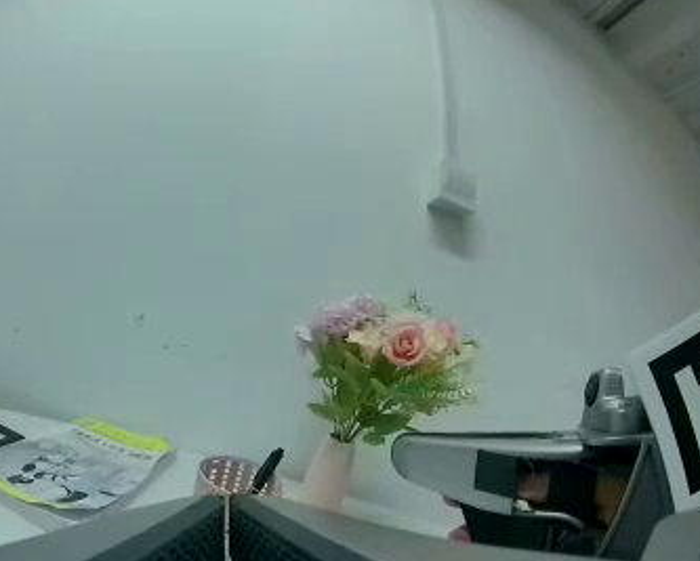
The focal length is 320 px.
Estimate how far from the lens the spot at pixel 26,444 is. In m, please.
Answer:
0.236m.
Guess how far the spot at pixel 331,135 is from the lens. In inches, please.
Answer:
25.0in.
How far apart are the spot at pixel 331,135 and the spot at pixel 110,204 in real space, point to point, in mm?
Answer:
442mm.
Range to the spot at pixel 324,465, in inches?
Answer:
14.6in.
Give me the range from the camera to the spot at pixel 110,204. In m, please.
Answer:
0.466m.
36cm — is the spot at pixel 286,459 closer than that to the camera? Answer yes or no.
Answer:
No.
